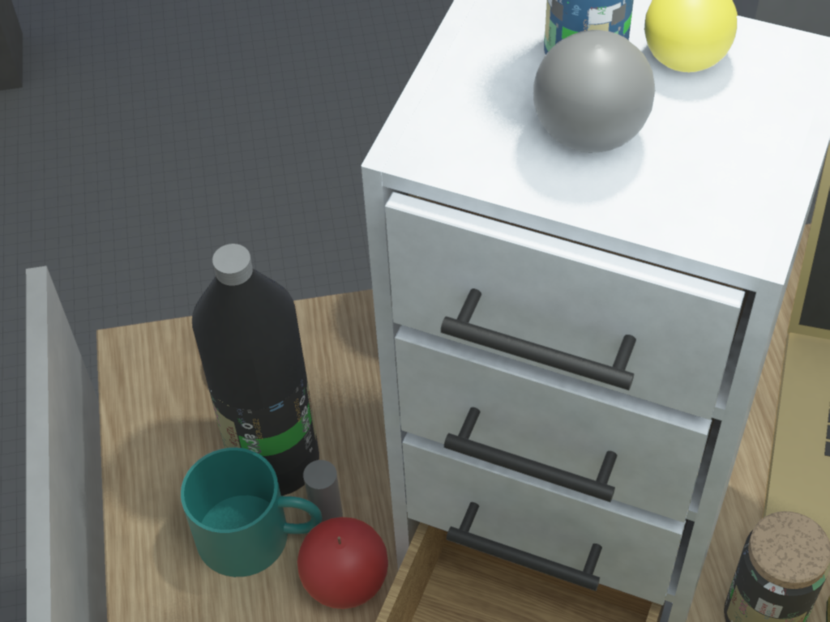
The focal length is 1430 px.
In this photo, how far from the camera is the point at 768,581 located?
115.5cm

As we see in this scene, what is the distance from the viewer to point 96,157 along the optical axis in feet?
9.090

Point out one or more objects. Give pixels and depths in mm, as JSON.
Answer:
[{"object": "jar", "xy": [779, 570], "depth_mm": 1146}, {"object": "cylinder", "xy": [323, 488], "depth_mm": 1273}]

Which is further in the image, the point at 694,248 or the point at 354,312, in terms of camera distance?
the point at 354,312

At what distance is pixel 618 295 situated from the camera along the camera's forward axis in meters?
0.836

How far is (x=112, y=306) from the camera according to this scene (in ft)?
8.378

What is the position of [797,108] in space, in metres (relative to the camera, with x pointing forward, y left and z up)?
(0.871, -0.234, 0.124)

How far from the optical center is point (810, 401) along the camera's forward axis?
139.1cm

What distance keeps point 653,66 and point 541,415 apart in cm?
24.6

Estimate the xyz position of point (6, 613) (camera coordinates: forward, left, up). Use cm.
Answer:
(220.6, 63.2, -46.9)

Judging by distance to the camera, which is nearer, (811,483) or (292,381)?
(292,381)

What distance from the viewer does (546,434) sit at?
988mm

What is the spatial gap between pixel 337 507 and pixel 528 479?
0.309 metres

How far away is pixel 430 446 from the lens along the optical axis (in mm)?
1072

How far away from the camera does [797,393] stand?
139.7 centimetres

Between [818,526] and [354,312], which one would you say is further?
[354,312]

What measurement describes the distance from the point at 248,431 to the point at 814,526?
49.0cm

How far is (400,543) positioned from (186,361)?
0.341 meters
